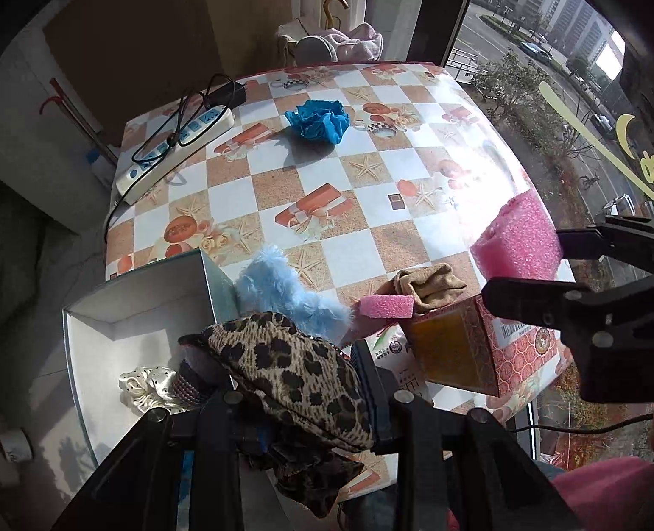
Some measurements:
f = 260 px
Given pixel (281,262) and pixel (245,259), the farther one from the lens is pixel (245,259).
